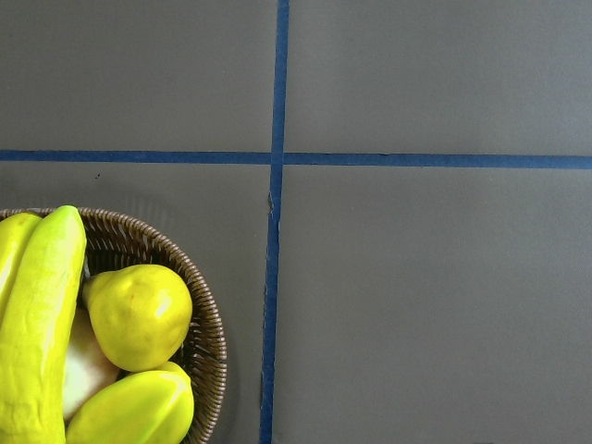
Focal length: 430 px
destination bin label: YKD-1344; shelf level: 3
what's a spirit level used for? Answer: it's used to check whether a surface is perfectly horizontal or vertical.
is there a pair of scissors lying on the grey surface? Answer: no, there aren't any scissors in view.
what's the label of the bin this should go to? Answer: it should go to the bin labelled YKD-1344.
Of the spot at column 310, row 64 and the yellow-green pear at pixel column 140, row 315, which sits deeper in the scene? Answer: Comparing the spot at column 310, row 64 with the yellow-green pear at pixel column 140, row 315, the object at greater depth is the spot at column 310, row 64.
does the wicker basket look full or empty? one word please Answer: full
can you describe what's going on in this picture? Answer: it's a view looking down at a plain grey surface with blue tape lines crossing on it. a brown woven basket holding yellow and green fruit-like items sits in the bottom left corner, and the rest of the surface is mostly clear.
